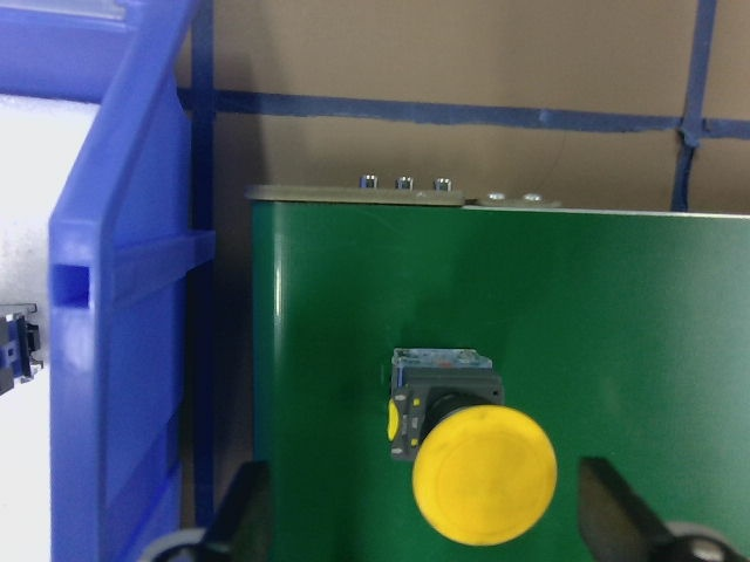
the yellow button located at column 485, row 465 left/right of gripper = right
